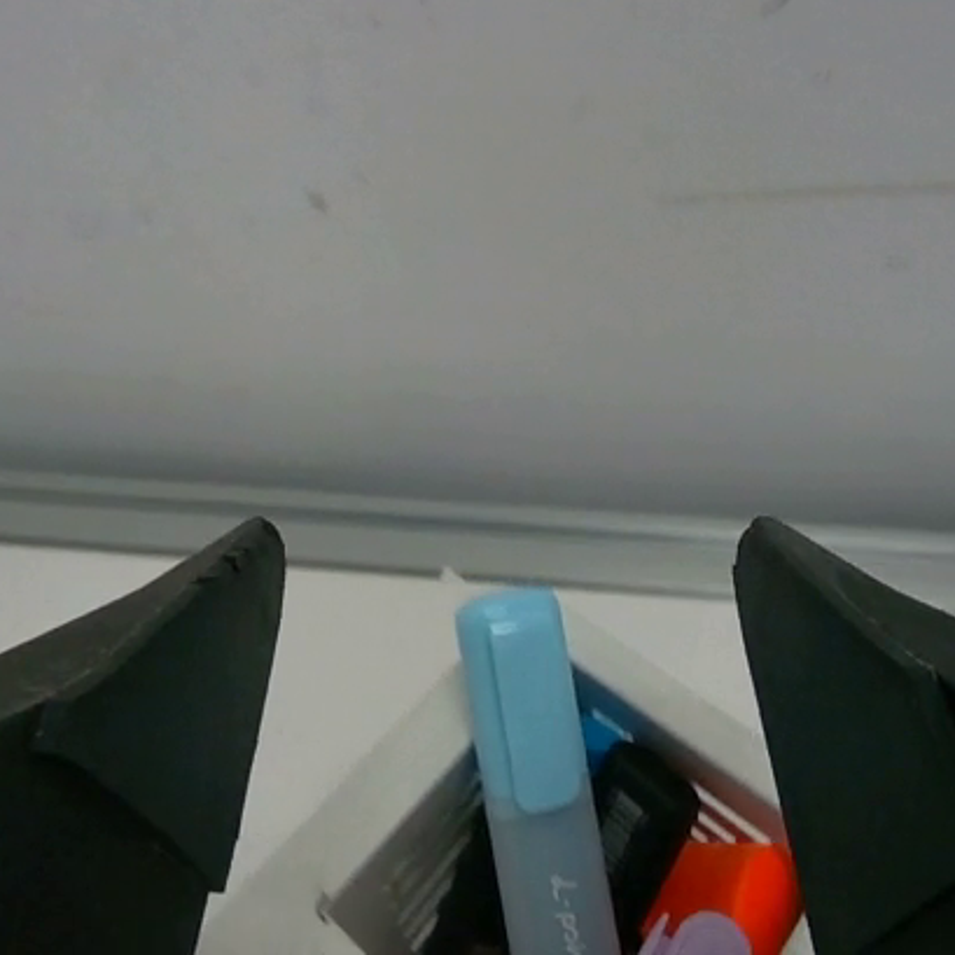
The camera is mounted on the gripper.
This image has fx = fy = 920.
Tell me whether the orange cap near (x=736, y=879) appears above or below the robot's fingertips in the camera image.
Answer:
Below
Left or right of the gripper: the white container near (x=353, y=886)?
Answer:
Left
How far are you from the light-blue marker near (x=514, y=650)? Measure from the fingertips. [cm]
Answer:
5.1 cm
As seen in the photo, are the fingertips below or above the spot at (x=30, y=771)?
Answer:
Above
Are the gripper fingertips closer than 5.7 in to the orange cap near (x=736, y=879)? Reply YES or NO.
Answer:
YES
